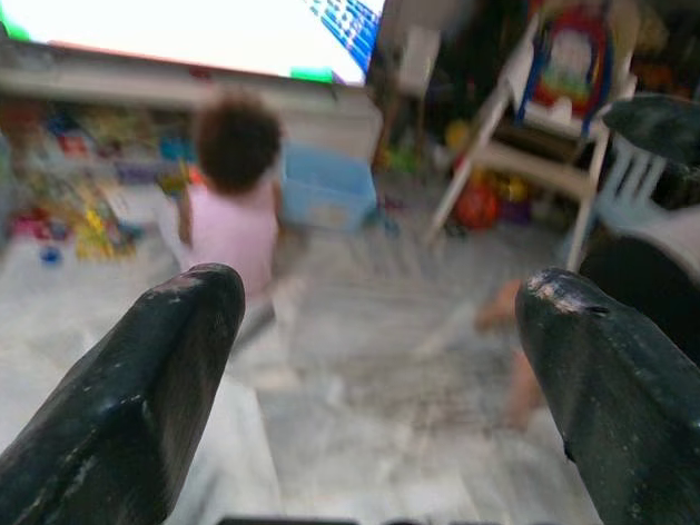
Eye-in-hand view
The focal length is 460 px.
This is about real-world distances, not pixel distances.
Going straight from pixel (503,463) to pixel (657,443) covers 111.6 cm.
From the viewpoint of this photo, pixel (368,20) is 155.3 cm away.
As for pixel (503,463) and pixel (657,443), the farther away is pixel (503,463).
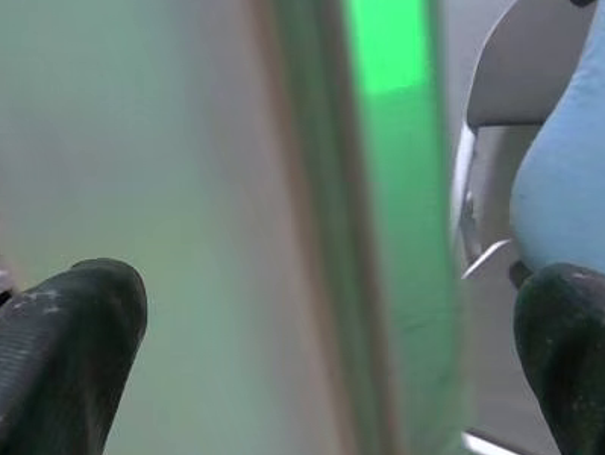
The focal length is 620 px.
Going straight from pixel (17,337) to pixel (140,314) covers 3.4 cm.
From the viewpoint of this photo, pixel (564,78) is 70.4 cm away.
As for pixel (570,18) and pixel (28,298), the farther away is pixel (570,18).
